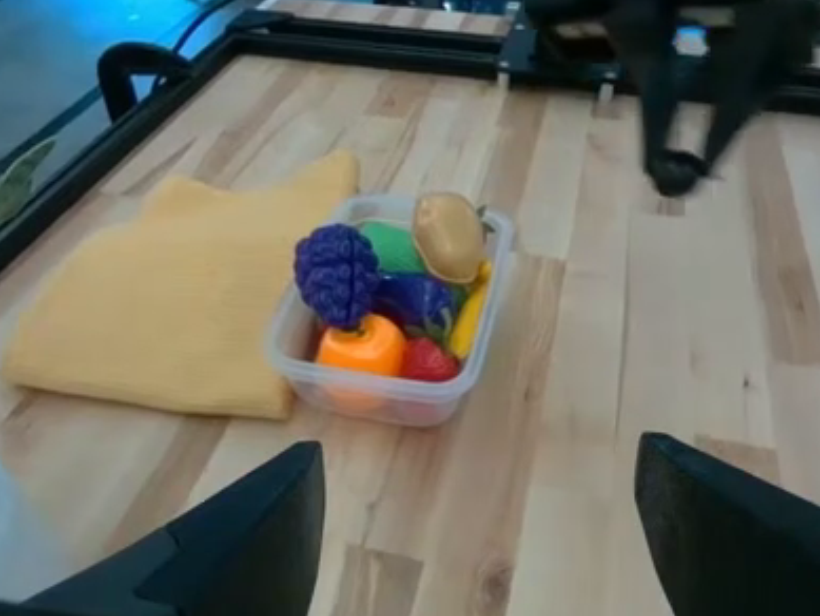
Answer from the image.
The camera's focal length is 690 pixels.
Give the horizontal offset in the image from the fingertips to the white pot @ column 20, row 562. A rough figure will do.
left by 18 cm
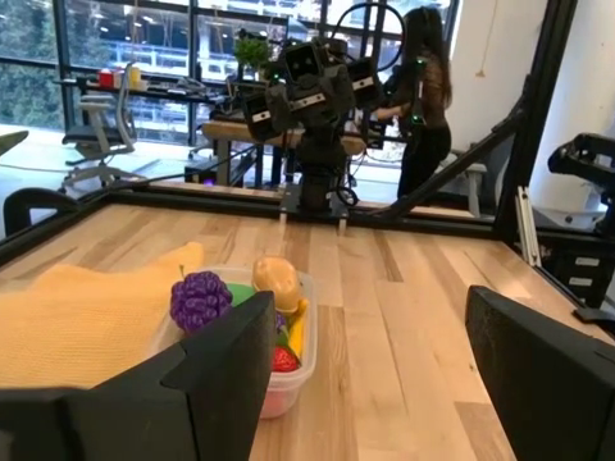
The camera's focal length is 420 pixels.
Give the horizontal offset in the image from the fingertips to the orange cloth @ column 60, row 333. A rough figure will do.
left by 23 cm
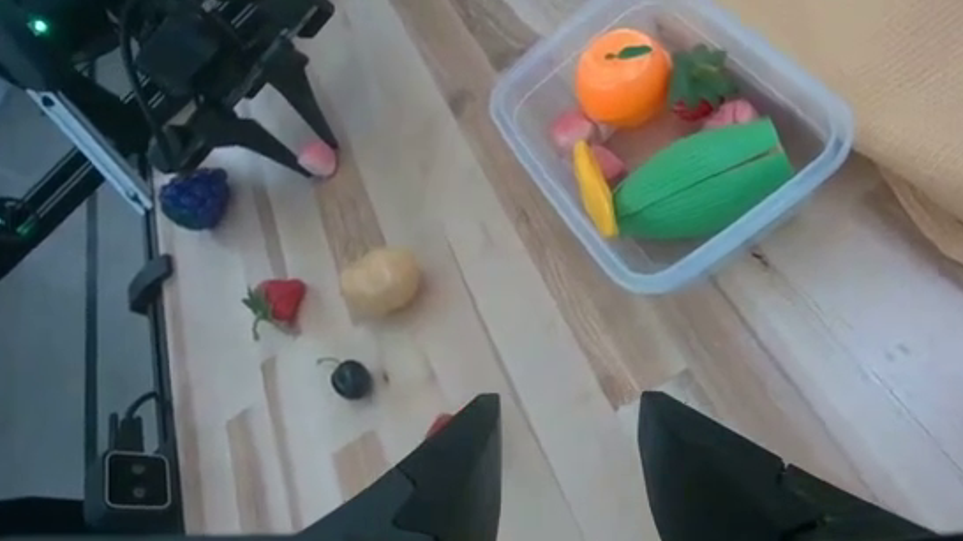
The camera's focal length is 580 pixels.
Give the horizontal offset in the image from the fingertips to the red toy strawberry @ column 701, row 88. A rough figure will do.
right by 8 cm
